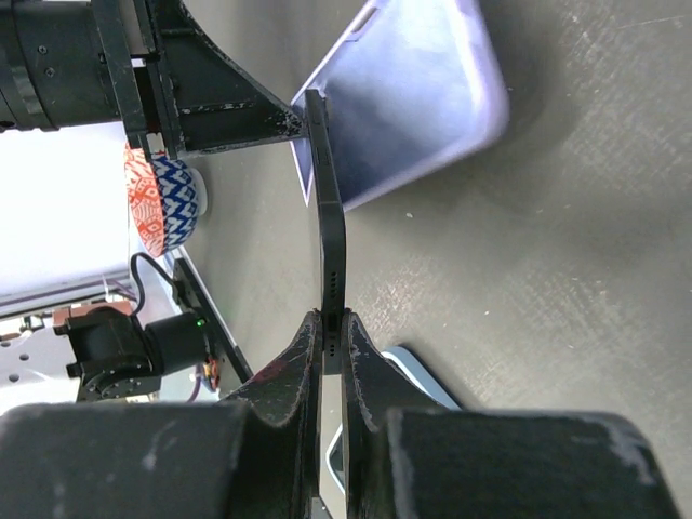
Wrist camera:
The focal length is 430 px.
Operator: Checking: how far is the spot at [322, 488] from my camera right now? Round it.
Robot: Roughly 3 inches from the viewpoint.
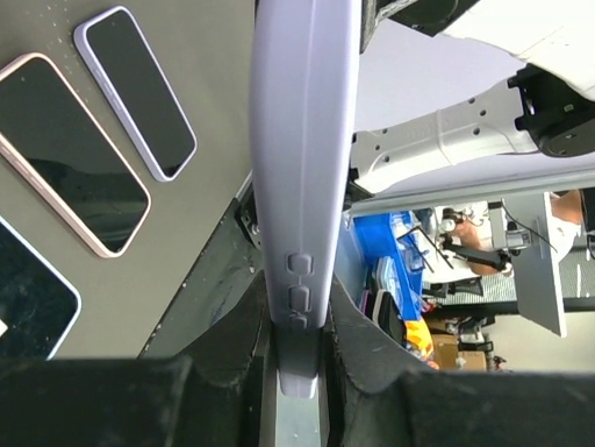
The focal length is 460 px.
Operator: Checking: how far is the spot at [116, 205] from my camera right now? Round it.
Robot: Roughly 15 inches from the viewpoint.
